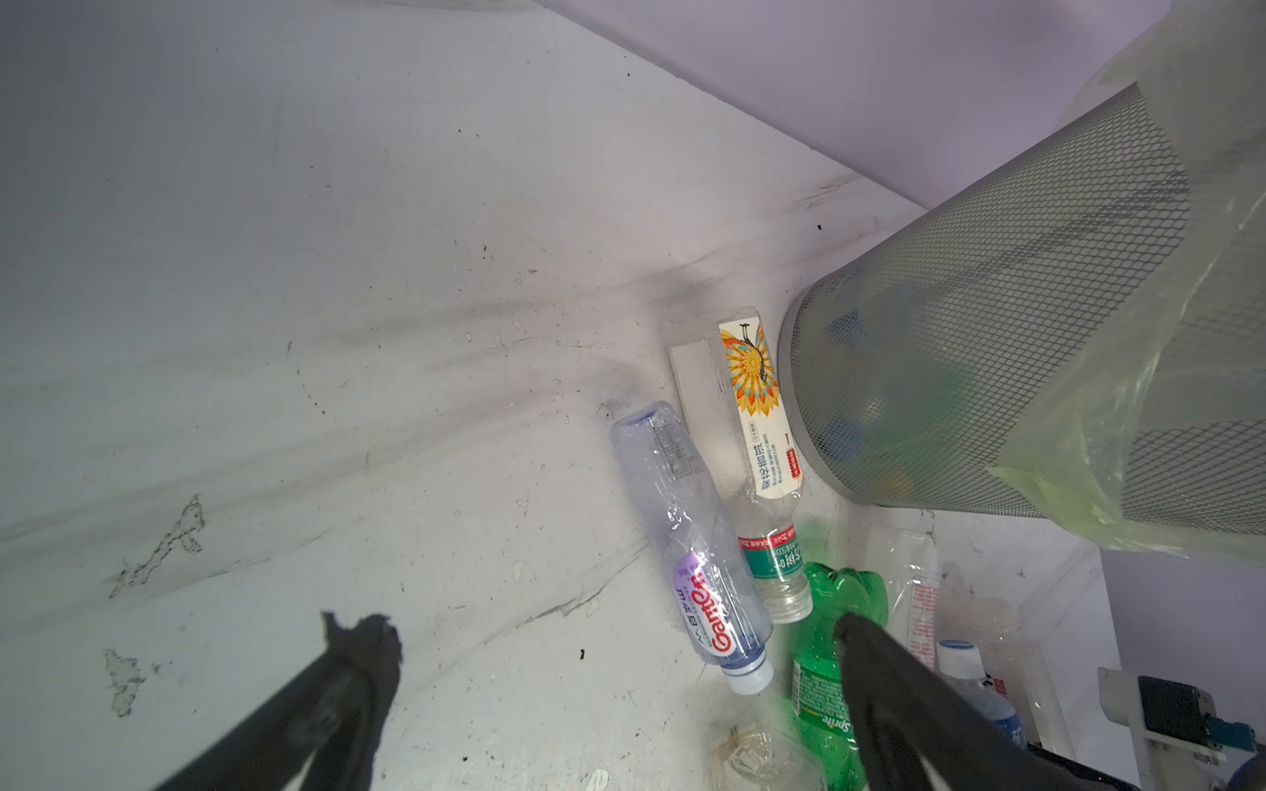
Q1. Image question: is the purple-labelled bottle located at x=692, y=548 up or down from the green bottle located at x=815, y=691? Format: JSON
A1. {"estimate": "up"}

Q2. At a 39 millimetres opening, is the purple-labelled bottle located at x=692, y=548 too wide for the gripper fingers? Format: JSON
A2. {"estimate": true}

